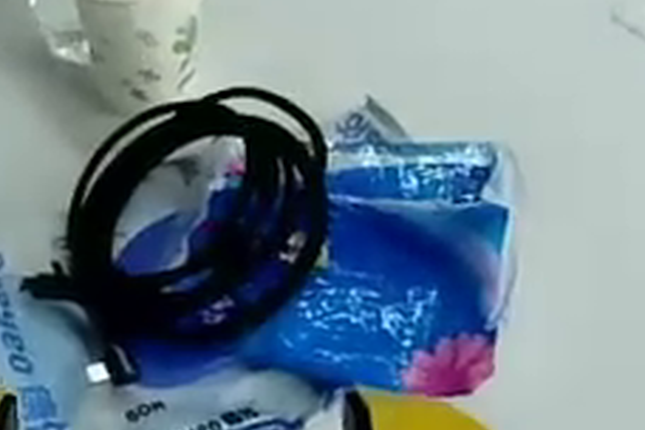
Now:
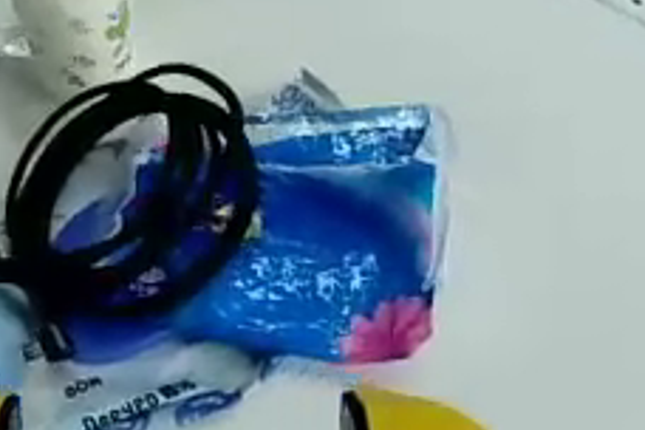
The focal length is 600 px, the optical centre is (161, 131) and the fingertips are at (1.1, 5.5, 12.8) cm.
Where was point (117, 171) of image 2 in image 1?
[186, 192]
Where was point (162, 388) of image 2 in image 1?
[225, 415]
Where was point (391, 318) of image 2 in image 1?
[453, 354]
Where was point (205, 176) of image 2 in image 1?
[280, 207]
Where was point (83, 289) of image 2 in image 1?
[150, 313]
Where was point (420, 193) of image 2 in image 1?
[488, 235]
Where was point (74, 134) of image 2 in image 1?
[141, 150]
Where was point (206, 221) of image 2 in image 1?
[279, 251]
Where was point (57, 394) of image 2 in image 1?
[119, 418]
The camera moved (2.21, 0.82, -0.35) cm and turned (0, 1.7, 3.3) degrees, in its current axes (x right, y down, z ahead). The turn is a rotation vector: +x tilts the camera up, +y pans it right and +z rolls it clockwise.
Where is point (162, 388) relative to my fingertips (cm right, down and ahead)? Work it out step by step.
Same point in image 1: (225, 415)
Lens distortion: too large to triangulate
Depth by eye ~ 19.7 cm
Right of the camera ~ 0.0 cm
Down from the camera ~ 9.1 cm
From the fingertips = (right, down, depth) - fingertips = (0.0, 9.1, 19.7) - (1.1, 5.5, 12.8) = (-1.1, 3.6, 6.9) cm
Would the fingertips close on that exact spot? no
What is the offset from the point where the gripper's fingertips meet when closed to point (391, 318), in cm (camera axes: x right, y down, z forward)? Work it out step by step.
Same point in image 1: (453, 354)
Lens distortion: too large to triangulate
Depth by eye ~ 18.9 cm
Right of the camera ~ 8.0 cm
Down from the camera ~ 6.5 cm
From the fingertips = (right, down, depth) - fingertips = (8.0, 6.5, 18.9) - (1.1, 5.5, 12.8) = (6.9, 1.0, 6.1) cm
Would the fingertips close on that exact spot? no
